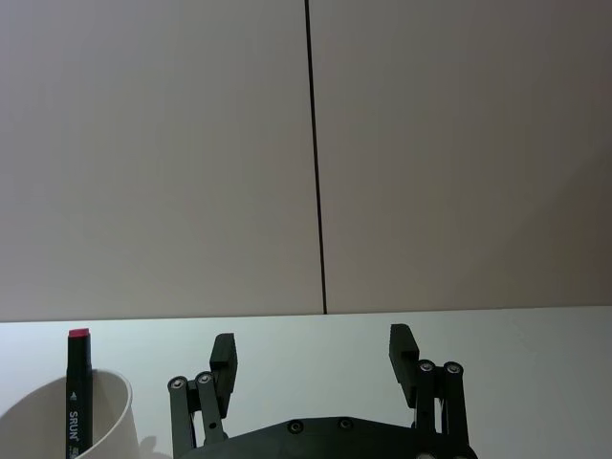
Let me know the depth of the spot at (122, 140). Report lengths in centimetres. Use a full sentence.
From the lens, the spot at (122, 140) is about 45.6 cm away.
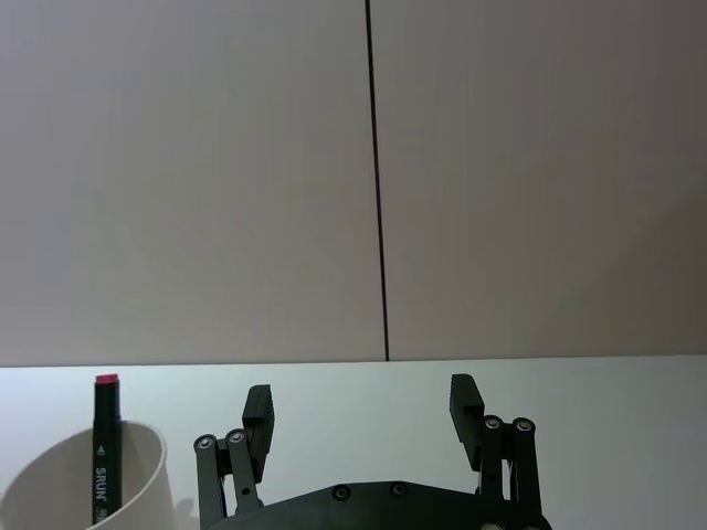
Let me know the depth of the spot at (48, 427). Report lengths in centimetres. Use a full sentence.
From the lens, the spot at (48, 427) is about 47.3 cm away.
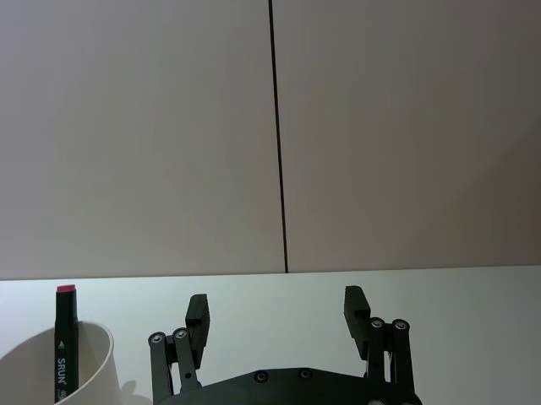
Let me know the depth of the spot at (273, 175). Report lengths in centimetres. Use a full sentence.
From the lens, the spot at (273, 175) is about 47.6 cm away.
